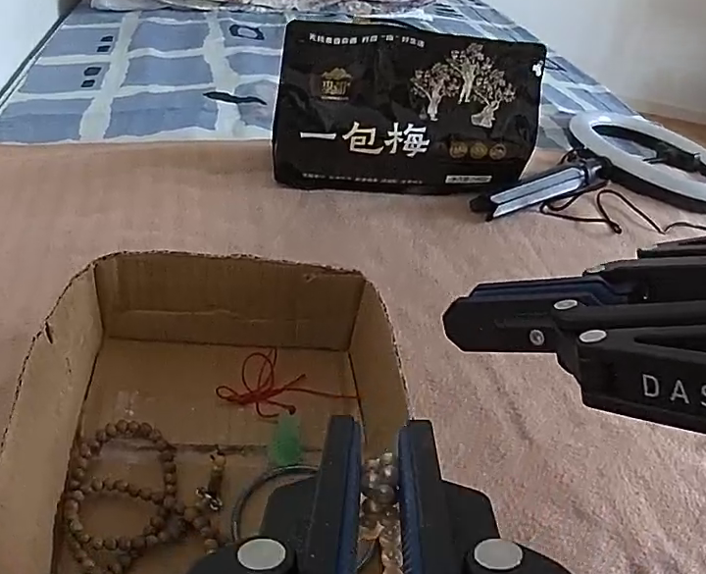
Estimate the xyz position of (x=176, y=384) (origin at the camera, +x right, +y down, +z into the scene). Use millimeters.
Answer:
(-100, 55, 330)

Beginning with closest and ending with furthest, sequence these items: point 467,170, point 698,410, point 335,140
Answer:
1. point 698,410
2. point 335,140
3. point 467,170

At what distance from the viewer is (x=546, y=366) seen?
39.5 cm

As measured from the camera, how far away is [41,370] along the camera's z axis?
0.861ft

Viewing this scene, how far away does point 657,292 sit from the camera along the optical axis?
18.2 centimetres

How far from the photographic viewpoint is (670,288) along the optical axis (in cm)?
17.9

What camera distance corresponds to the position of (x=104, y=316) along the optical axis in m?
0.340

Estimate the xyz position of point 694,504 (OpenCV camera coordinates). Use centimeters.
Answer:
(20.8, 13.4, 31.1)

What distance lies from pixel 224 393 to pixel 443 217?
0.909ft

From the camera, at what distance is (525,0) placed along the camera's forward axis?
1.646 metres

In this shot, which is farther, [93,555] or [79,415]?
[79,415]

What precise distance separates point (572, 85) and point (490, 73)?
0.599 metres

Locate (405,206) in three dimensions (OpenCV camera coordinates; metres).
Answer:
(0.046, -0.071, 0.533)

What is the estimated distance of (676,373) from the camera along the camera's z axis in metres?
0.122

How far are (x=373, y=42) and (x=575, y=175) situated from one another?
0.862 ft

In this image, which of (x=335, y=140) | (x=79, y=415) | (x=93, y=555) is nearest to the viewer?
(x=93, y=555)

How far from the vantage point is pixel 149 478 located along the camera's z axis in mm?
280

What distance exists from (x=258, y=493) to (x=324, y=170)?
1.028ft

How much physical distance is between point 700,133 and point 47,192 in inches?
86.69

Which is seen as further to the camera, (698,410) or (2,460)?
(2,460)

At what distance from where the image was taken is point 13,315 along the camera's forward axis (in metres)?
0.352

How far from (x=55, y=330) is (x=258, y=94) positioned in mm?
488

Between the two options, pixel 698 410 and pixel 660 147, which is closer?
pixel 698 410
